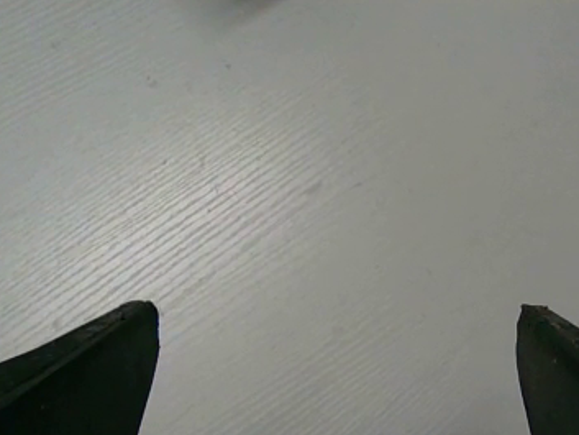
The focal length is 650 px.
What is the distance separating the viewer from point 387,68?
372 millimetres

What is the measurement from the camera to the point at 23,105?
0.35 metres

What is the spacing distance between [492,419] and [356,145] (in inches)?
6.55

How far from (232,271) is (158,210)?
0.161ft

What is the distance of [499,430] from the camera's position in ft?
1.08

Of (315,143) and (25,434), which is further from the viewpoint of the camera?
(315,143)

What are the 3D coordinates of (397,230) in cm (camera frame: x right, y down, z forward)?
(6.0, 0.7, 35.0)

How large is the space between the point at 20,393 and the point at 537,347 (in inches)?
3.67

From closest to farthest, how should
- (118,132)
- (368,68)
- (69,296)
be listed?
(69,296) < (118,132) < (368,68)

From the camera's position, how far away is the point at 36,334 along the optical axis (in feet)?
1.06

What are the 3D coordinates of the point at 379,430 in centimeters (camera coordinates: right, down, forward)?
(4.6, 11.0, 32.4)

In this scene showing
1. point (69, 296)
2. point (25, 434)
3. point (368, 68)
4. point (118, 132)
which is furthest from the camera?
point (368, 68)

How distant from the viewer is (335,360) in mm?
331

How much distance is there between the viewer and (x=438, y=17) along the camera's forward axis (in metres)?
0.38

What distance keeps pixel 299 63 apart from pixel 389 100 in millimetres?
55

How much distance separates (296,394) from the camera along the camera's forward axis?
0.33m

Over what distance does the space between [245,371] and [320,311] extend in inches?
1.94

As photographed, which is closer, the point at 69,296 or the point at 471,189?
the point at 69,296

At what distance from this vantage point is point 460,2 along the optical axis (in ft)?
1.27

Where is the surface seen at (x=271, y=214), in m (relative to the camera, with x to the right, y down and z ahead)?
(-0.009, -0.002, 0.346)

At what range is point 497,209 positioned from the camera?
358mm

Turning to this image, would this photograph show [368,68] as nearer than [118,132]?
No

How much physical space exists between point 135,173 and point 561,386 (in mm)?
273
